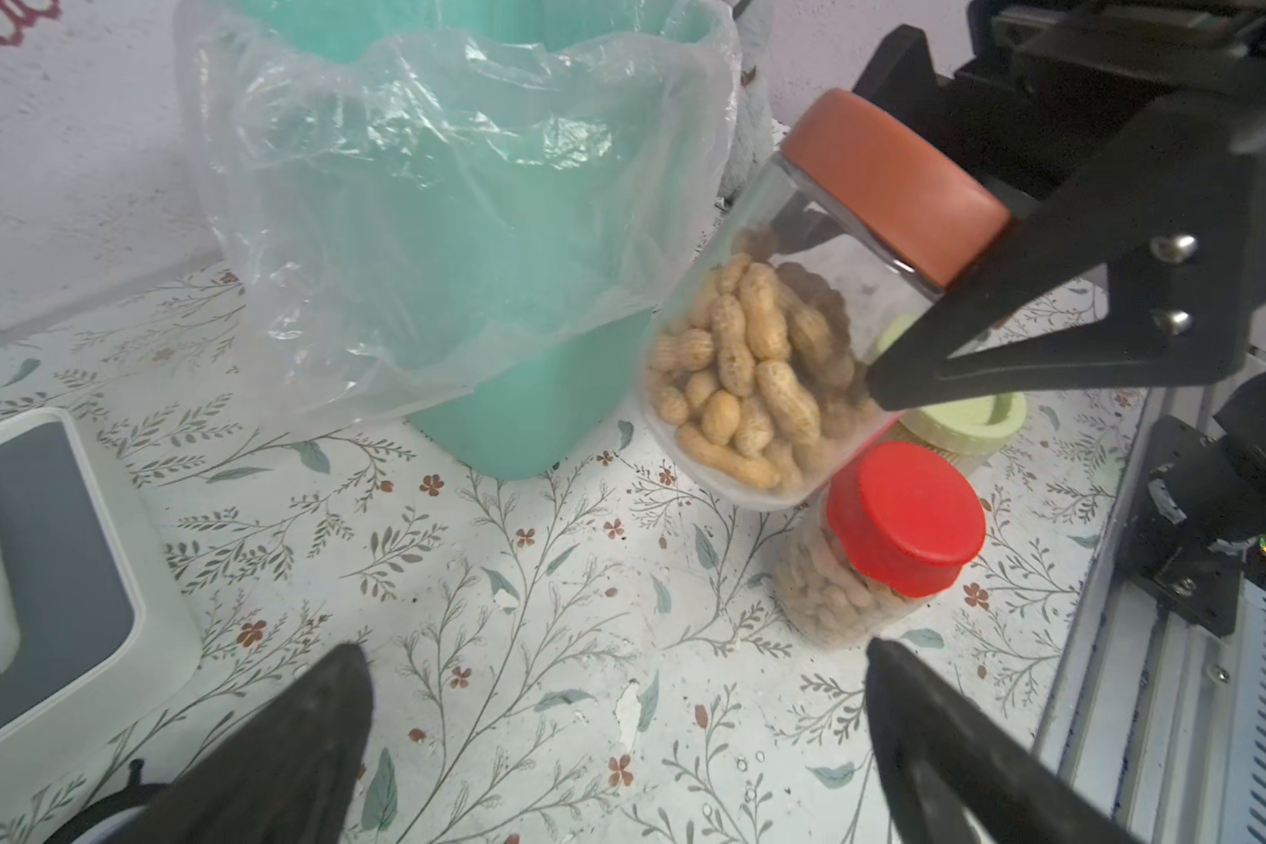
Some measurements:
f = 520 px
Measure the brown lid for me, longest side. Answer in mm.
59 millimetres.

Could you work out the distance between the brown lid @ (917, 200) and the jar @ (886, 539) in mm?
178 millimetres.

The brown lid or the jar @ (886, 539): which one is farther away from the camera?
The jar.

